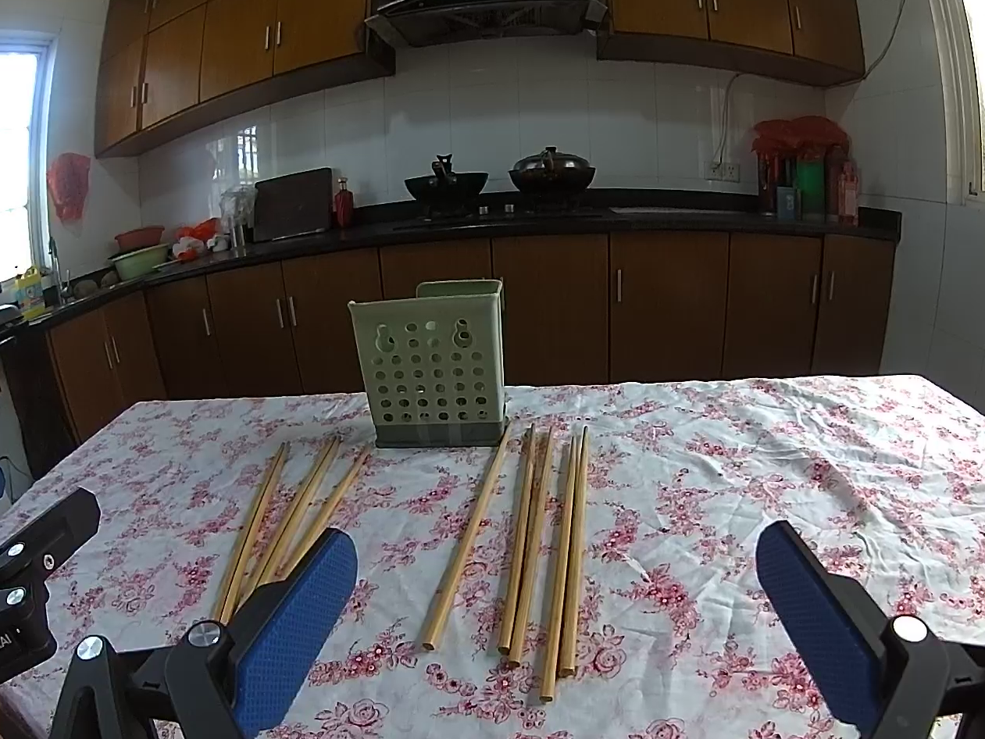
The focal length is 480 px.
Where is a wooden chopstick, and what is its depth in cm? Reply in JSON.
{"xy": [443, 601], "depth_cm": 26.0}
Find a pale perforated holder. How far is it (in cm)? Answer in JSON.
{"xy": [430, 354], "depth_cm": 40.6}
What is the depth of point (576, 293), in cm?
155.2
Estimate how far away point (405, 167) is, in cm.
186.9
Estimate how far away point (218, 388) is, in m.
1.61
